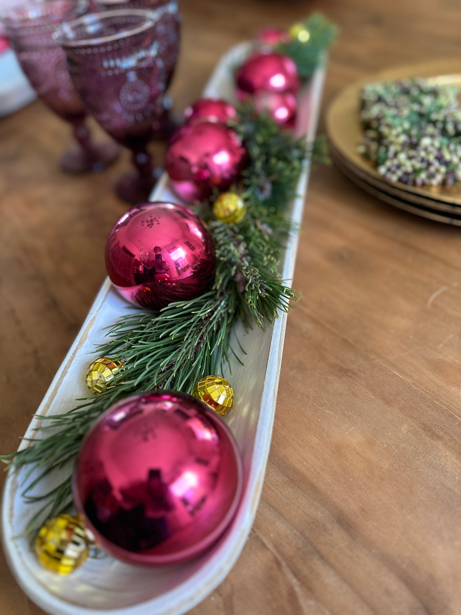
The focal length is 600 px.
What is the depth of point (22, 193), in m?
0.576
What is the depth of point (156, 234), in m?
0.370
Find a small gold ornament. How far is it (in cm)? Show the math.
Pixel: (62, 544)
Opposite edges: (56, 572), (68, 514)
Span in the image = sqrt((68 - 56)^2 + (572 - 514)^2) = 59 px
Physical span ≈ 2.9 cm
Depth = focal length * physical span / span in the image = 600 * 2.9 / 59 = 29.5 cm
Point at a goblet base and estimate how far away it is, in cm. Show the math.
Pixel: (89, 157)
Opposite edges: (59, 164), (119, 150)
Span in the image = sqrt((119 - 59)^2 + (164 - 150)^2) = 62 px
Physical span ≈ 6.1 cm
Depth = focal length * physical span / span in the image = 600 * 6.1 / 62 = 59.0 cm
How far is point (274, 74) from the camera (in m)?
0.577
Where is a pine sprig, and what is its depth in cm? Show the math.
Pixel: (311, 45)
Opposite edges: (297, 72), (327, 18)
Span in the image = sqrt((327 - 297)^2 + (72 - 18)^2) = 62 px
Physical span ≈ 6.6 cm
Depth = focal length * physical span / span in the image = 600 * 6.6 / 62 = 63.9 cm
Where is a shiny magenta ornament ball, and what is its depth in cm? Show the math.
Pixel: (157, 479)
Opposite edges: (129, 563), (187, 395)
Span in the image = sqrt((187 - 129)^2 + (563 - 395)^2) = 178 px
Physical span ≈ 8.6 cm
Depth = focal length * physical span / span in the image = 600 * 8.6 / 178 = 29.0 cm
